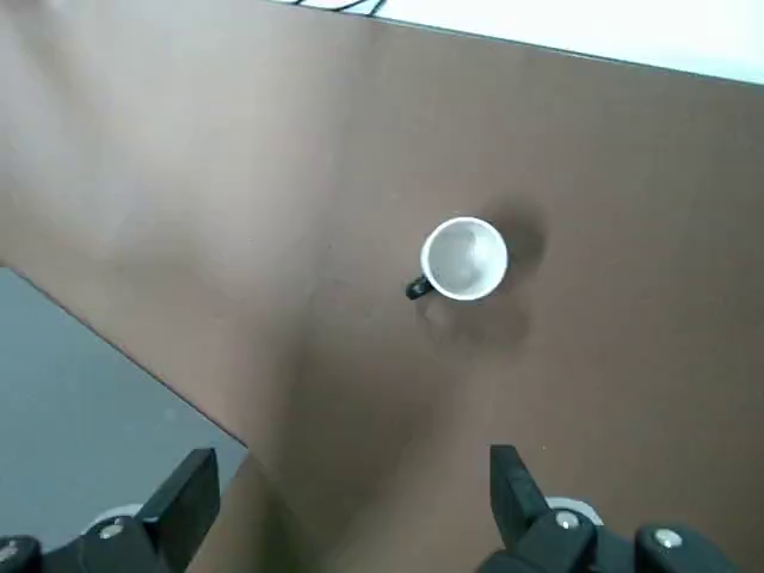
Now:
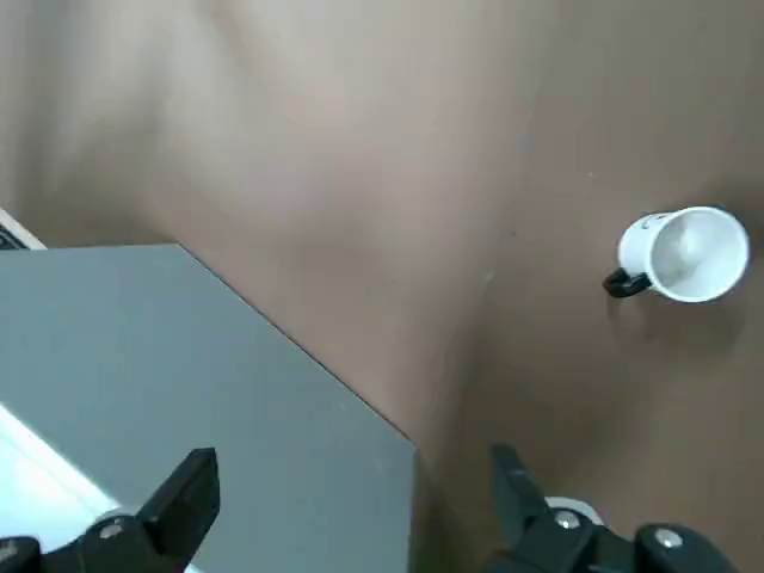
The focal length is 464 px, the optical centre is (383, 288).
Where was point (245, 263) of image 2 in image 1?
[78, 283]
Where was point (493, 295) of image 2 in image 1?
[314, 304]
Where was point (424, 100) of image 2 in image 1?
[241, 131]
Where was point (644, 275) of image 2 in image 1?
[426, 278]
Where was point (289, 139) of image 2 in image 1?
[118, 166]
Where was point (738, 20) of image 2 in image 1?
[498, 67]
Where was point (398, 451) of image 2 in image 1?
[225, 454]
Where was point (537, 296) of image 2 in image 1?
[353, 303]
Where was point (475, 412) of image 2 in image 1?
[305, 414]
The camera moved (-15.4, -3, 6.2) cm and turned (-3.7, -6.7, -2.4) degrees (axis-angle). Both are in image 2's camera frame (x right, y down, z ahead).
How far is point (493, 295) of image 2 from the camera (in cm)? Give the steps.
In image 1: (314, 304)
Lens distortion: small
With the camera's turn undone = (314, 304) rotated by (3.7, 6.7, 2.4) degrees = (369, 272)
Disparity in x = 369 − 493 = -124 px
Pixels from centre = 369 − 383 = -14 px
Depth = (focal length × move right − pixels from centre × move ahead) ÷ disparity = (464 × (-15.4) − (-14) × 6.2) ÷ (-124) = (-7145.6 − (-86.8)) ÷ (-124) = -7058.8 ÷ (-124) = 56.9 cm
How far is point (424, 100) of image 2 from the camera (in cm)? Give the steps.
In image 1: (241, 131)
Lens distortion: small
With the camera's turn undone = (241, 131) rotated by (3.7, 6.7, 2.4) degrees = (303, 97)
Disparity in x = 303 − 424 = -121 px
Pixels from centre = 303 − 383 = -80 px
Depth = (focal length × move right − pixels from centre × move ahead) ÷ disparity = (464 × (-15.4) − (-80) × 6.2) ÷ (-121) = (-7145.6 − (-496)) ÷ (-121) = -6649.6 ÷ (-121) = 55.0 cm
